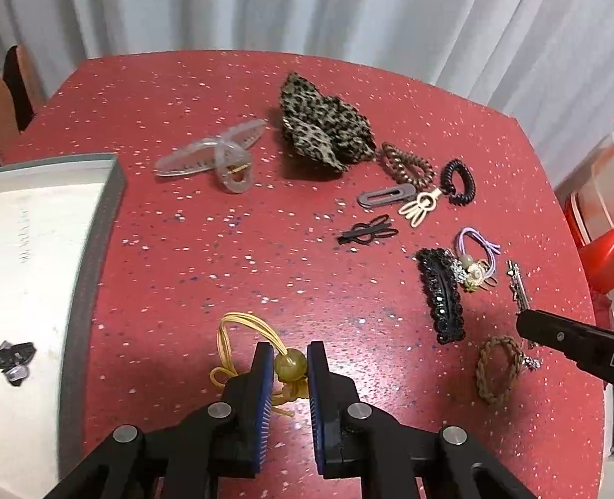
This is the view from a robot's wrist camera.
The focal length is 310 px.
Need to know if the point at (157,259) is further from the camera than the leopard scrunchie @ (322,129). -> No
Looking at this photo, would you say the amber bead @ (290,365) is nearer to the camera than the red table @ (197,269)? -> Yes
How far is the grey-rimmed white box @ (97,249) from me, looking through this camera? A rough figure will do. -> Approximately 19 cm
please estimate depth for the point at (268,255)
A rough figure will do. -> Approximately 22 cm
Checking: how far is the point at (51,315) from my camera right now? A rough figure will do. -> Approximately 17 cm
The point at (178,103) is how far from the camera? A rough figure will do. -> Approximately 30 cm
